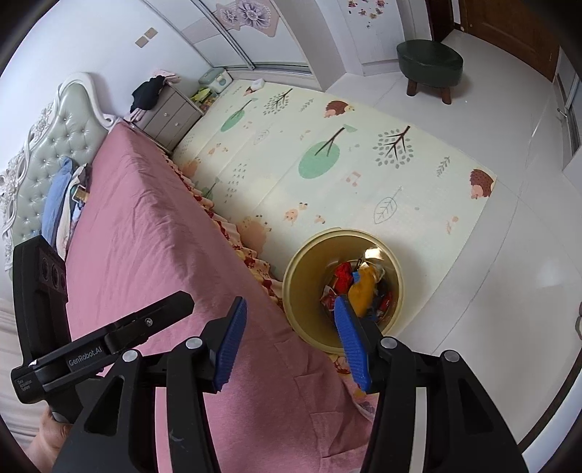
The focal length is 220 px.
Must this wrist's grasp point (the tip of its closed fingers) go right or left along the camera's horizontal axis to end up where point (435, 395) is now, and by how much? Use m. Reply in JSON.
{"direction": "right", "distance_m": 0.054}

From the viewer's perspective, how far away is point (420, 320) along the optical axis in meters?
0.606

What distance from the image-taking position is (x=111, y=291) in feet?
1.513

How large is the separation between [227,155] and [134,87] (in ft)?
3.976

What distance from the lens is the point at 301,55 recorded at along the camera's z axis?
86.6cm

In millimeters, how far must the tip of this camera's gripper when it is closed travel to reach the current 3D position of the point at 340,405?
276

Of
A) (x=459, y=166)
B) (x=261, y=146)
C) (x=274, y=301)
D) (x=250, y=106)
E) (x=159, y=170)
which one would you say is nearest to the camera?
(x=274, y=301)

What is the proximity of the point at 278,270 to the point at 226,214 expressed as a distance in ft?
1.315

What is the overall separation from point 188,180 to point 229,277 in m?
0.843

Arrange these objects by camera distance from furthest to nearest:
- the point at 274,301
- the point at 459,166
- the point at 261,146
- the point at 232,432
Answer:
the point at 261,146, the point at 459,166, the point at 274,301, the point at 232,432

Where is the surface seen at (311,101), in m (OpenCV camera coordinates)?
(0.119, -0.777, 1.029)

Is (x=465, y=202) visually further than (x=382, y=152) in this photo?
No

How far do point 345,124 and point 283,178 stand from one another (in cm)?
39.5

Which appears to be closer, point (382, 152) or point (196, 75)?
point (382, 152)

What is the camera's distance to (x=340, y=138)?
2.923ft

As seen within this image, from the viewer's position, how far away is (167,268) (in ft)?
1.236

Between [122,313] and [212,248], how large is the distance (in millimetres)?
292

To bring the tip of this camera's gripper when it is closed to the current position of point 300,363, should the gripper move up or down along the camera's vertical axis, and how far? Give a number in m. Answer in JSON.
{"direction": "down", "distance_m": 0.168}

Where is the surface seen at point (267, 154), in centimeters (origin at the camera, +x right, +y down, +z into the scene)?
(-11.1, -44.8, 103.9)

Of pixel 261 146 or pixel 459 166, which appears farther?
pixel 261 146

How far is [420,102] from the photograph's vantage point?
2.535 feet

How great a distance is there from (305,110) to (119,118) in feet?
4.868

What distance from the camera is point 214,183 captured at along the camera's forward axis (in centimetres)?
113.9

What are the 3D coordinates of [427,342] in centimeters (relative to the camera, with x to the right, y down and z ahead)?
(44.9, 32.1, 57.8)

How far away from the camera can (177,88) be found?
1.186 metres

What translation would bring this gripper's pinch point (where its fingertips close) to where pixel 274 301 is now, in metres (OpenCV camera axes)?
(-0.040, 0.111, 0.431)

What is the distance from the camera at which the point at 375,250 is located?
0.526 metres
